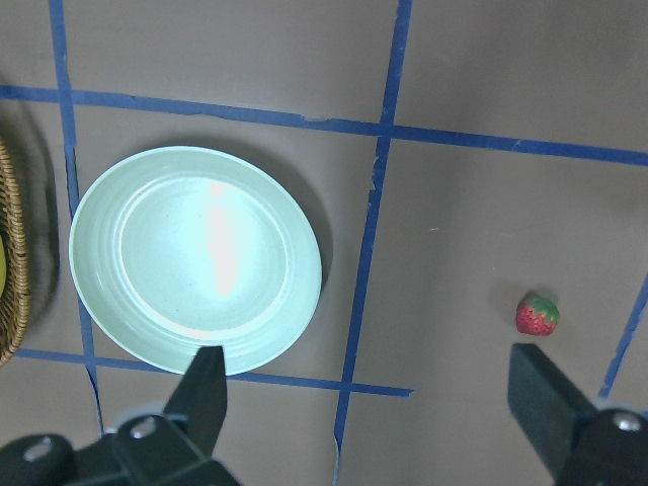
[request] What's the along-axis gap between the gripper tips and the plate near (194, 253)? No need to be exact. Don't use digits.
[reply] nine inches
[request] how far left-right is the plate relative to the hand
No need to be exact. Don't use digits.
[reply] five inches left
